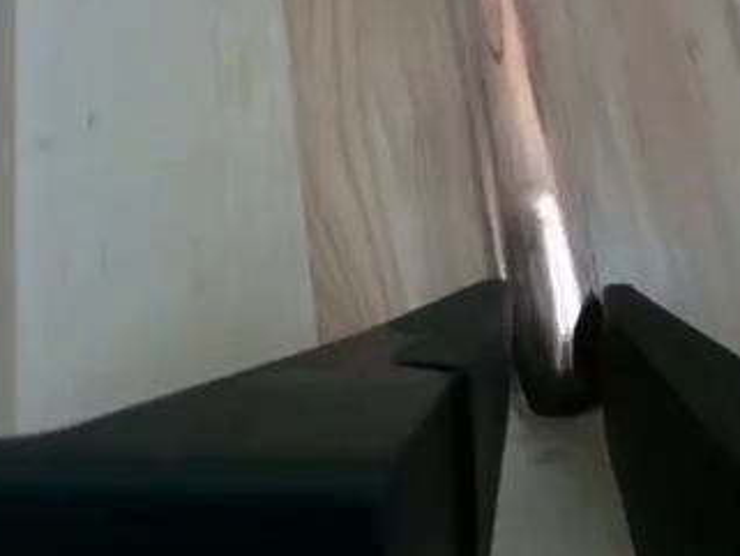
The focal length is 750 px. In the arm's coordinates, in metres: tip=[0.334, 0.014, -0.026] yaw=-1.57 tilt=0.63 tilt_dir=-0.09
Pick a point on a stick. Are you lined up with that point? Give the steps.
Stick: pixel (506, 116)
Spot straight below the gripper: (554, 316)
Gap right in the image: about -0.008 m
Gap up in the image: about 0.027 m
Image right, in the arm's axes = (cos(yaw), sin(yaw)) = (cos(-1.57), sin(-1.57)) = (0.001, -1.000)
Image up, in the arm's axes = (-sin(yaw), cos(yaw)) = (1.000, 0.001)
Move = gap right * image right + gap up * image up = -0.008 * (0.001, -1.000) + 0.027 * (1.000, 0.001) = (0.027, 0.008) m
New position = tip + move = (0.334, 0.014) + (0.027, 0.008) = (0.361, 0.022) m
Length of the move = sqrt(0.027^2 + 0.008^2) = 0.028 m
Lined up (within 0.02 m)? 0.028 >= 0.02, so no
